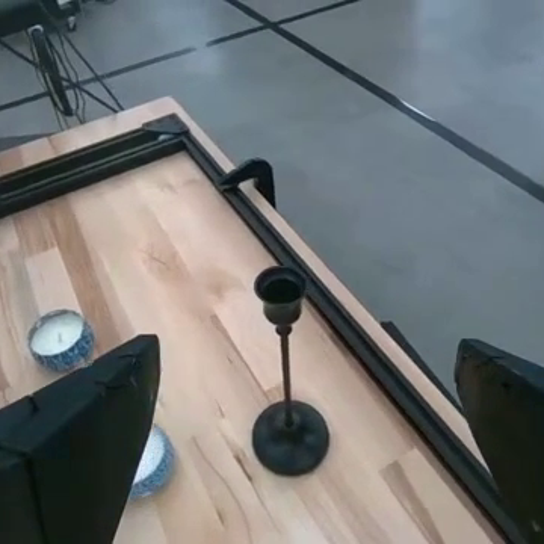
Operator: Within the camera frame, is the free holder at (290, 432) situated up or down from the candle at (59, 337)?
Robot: down
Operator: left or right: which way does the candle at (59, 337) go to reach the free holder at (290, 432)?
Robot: right
